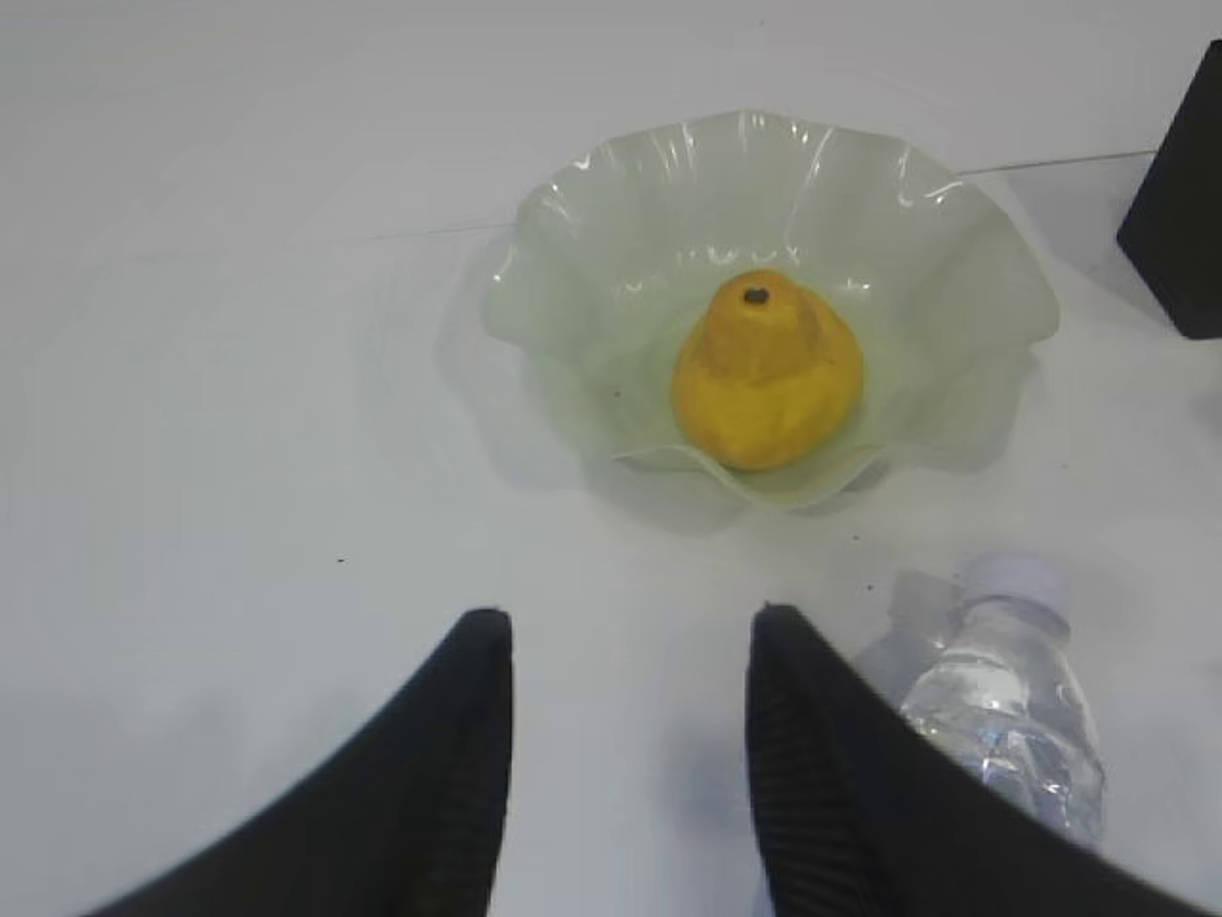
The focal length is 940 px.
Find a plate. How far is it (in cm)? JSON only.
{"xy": [575, 230], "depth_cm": 41.4}
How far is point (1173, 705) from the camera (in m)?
0.314
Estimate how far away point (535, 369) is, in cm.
35.3
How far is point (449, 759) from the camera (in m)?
0.085
